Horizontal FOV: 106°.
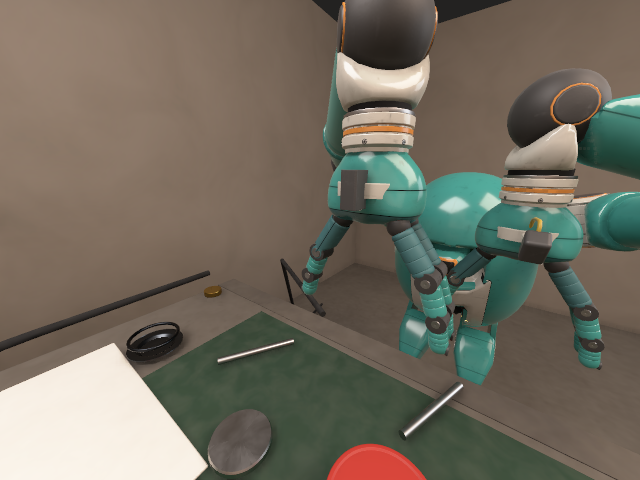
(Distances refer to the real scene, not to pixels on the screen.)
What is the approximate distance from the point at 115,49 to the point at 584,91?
1.523 metres

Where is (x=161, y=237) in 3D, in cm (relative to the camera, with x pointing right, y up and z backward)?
(-84.1, 1.3, -129.2)

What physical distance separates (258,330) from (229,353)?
0.102 metres

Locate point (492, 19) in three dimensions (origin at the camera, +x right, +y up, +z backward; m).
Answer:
(1.360, 1.739, -1.921)

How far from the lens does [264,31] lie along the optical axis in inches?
61.95

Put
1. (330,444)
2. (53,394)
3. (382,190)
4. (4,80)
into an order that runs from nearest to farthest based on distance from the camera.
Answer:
(382,190) < (330,444) < (53,394) < (4,80)

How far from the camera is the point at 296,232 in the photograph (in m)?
2.159

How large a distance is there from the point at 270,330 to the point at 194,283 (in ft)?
3.327

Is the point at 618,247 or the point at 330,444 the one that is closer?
the point at 330,444

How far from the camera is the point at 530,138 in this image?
0.234m

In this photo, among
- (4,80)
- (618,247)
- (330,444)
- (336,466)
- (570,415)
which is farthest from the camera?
(570,415)

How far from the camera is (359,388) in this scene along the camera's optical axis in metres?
0.502

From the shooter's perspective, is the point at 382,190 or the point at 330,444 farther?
the point at 330,444

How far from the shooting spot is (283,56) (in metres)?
1.727

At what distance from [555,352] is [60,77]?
117.14 inches

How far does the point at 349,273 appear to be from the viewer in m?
2.852

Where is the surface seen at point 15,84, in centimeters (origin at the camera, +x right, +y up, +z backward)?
(-105.3, 53.8, -84.2)

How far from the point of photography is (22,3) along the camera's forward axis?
0.826 m

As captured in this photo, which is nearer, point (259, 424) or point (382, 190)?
point (382, 190)

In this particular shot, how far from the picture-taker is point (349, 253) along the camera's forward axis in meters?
3.031

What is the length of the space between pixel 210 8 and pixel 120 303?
1.526m

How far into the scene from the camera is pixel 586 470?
0.368 m

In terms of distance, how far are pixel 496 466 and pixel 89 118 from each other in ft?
5.278
